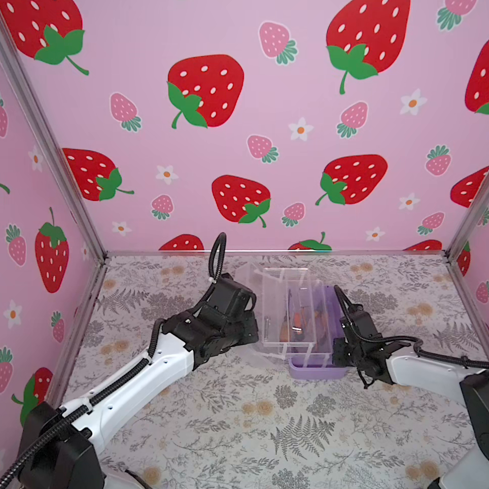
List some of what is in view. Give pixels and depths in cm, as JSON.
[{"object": "purple plastic tool box", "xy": [313, 306], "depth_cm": 91.2}, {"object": "large orange handled screwdriver", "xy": [298, 334], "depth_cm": 91.2}]
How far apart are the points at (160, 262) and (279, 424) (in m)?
0.65
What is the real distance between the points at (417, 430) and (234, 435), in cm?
43.1
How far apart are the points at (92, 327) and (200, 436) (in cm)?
45.5
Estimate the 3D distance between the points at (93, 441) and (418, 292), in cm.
100.6
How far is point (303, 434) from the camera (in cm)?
86.9
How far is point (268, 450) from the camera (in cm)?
84.7
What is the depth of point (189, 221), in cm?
119.1
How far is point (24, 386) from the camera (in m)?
0.88
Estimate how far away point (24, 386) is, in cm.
88.4
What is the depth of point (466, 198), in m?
1.11
